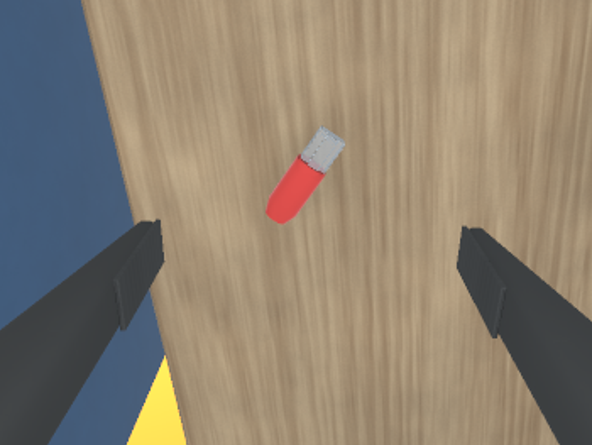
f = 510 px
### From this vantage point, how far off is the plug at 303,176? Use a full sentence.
Relative to the camera, the plug at 303,176 sits at a depth of 20.6cm.

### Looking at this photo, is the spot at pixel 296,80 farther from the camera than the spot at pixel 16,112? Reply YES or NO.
NO.

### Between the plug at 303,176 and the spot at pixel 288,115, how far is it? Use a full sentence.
The estimated distance from the plug at 303,176 to the spot at pixel 288,115 is 2.7cm.

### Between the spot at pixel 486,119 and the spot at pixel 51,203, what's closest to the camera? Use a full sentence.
For the spot at pixel 486,119 versus the spot at pixel 51,203, closer to the camera is the spot at pixel 486,119.

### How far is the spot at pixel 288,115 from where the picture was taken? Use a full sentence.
The camera sees the spot at pixel 288,115 at a depth of 21.1cm.

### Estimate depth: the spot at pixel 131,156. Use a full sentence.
Looking through the camera, the spot at pixel 131,156 is about 22.1cm away.

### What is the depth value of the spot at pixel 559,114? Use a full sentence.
Along the camera's viewing axis, the spot at pixel 559,114 is 20.5cm out.

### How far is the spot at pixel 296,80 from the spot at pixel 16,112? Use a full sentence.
A straight line from the spot at pixel 296,80 to the spot at pixel 16,112 would be 54.3cm long.

